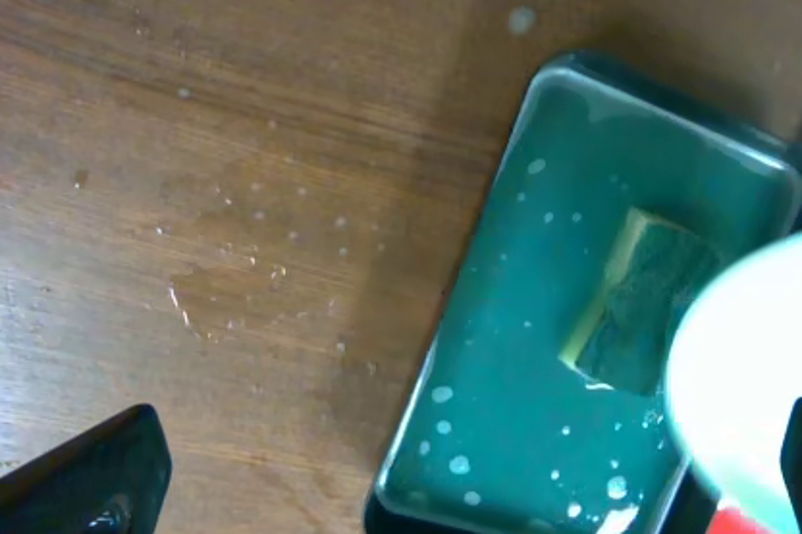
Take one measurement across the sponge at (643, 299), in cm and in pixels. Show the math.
Actual size ~ 9.5 cm
Endpoints: (604, 383), (679, 227)
Size in pixels = sqrt((679 - 604)**2 + (383 - 227)**2) = 173 px
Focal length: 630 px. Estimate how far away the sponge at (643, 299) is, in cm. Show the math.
Distance = focal length * actual size / size in pixels = 630 * 9.5 / 173 = 34.6 cm
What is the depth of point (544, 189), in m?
0.335
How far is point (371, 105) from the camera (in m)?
0.320
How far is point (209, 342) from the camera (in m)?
0.324
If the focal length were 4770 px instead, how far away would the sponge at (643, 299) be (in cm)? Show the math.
Distance = focal length * actual size / size in pixels = 4770 * 9.5 / 173 = 261.9 cm
